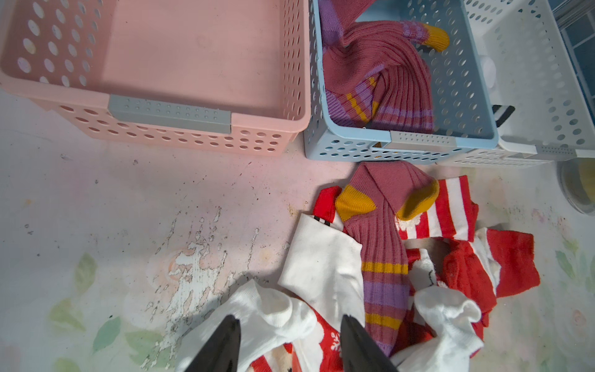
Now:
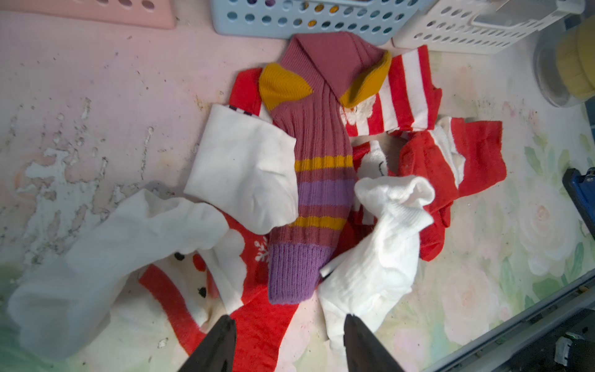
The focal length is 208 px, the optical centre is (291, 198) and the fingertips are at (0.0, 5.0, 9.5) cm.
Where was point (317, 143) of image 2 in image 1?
[379, 250]
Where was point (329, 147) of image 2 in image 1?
[389, 256]
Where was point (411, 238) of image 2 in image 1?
[466, 358]
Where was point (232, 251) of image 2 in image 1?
[313, 339]
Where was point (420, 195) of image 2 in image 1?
[468, 314]
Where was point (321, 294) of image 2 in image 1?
out of view
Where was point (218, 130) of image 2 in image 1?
[306, 236]
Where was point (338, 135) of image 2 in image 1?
[396, 247]
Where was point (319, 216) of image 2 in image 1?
[380, 315]
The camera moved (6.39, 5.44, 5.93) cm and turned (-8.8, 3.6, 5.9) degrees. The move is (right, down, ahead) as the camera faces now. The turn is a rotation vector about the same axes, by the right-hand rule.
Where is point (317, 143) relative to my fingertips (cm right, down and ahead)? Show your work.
Same point in image 1: (379, 250)
Lens distortion: small, but non-square pixels can throw off triangulation
Depth ≈ 18.4 cm
Right of the camera ≈ 2.3 cm
Down from the camera ≈ -4.6 cm
Offset = (right, down, depth) - fingertips = (2.3, -4.6, 18.4) - (0.0, 5.0, 9.5) = (2.3, -9.6, 8.9) cm
Would closing now pinch that exact spot? no
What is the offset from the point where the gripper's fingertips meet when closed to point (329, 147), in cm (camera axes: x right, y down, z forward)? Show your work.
Same point in image 1: (389, 256)
Lens distortion: small, but non-square pixels can throw off triangulation
Depth ≈ 18.5 cm
Right of the camera ≈ 3.5 cm
Down from the camera ≈ -4.2 cm
Offset = (right, down, depth) - fingertips = (3.5, -4.2, 18.5) - (0.0, 5.0, 9.5) = (3.5, -9.2, 9.0) cm
Would closing now pinch that exact spot? no
